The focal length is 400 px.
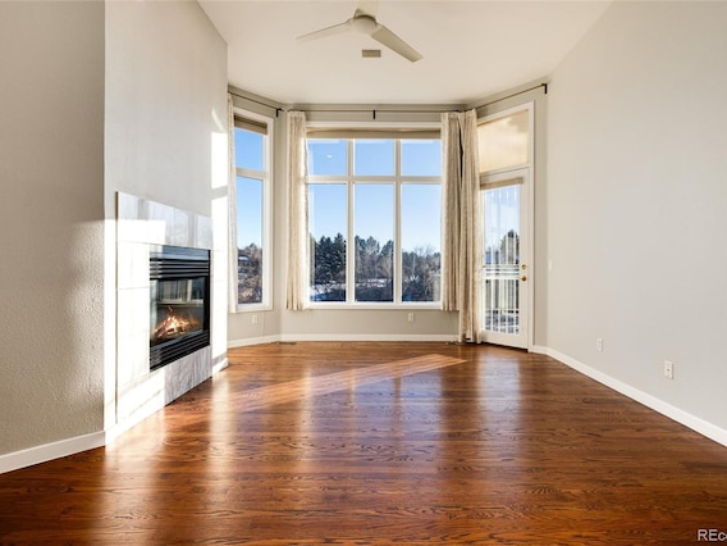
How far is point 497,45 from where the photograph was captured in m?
4.02

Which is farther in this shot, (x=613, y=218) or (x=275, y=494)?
(x=613, y=218)

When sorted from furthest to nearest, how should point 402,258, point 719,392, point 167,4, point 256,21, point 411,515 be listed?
point 402,258 → point 256,21 → point 167,4 → point 719,392 → point 411,515

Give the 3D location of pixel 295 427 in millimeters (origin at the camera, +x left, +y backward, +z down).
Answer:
(437, -2581, 989)

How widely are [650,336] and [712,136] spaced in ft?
4.58

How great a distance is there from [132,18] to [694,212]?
381 centimetres

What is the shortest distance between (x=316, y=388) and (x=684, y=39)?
3.65 meters

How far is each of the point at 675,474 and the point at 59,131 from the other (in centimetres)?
365

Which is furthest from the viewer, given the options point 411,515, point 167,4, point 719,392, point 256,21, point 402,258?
point 402,258

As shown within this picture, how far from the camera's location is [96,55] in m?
2.33

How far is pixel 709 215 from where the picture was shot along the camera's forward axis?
2.39m

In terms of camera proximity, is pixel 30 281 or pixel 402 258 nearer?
pixel 30 281

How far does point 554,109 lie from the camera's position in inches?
178

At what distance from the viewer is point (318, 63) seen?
4421 millimetres

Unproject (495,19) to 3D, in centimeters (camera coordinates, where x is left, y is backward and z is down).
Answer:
(-120, -361, -229)

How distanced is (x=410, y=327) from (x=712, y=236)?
12.0ft

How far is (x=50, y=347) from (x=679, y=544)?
9.85ft

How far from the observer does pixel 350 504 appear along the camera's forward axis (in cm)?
174

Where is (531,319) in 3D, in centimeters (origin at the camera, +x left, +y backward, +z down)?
(-206, -486, 57)

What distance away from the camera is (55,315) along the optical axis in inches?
86.4

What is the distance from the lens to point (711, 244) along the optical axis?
238cm

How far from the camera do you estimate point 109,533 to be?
61.7 inches

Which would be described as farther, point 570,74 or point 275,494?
point 570,74
